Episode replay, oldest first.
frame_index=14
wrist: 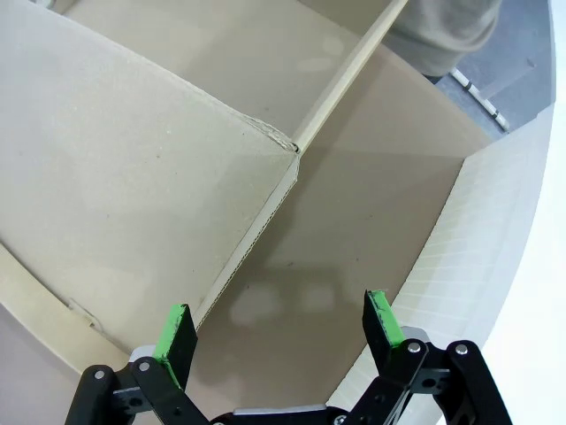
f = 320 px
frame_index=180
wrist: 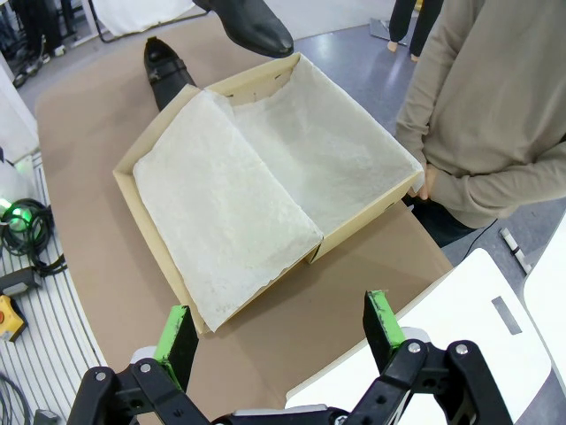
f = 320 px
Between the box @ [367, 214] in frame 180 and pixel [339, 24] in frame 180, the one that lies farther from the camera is pixel [339, 24] in frame 180.
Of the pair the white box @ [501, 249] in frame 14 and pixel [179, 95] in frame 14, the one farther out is the white box @ [501, 249] in frame 14.
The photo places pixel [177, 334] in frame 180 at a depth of 11.5 cm.
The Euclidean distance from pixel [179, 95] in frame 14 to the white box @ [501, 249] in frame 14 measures 20.7 cm.
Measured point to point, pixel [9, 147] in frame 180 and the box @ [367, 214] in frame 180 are 102.5 cm apart.
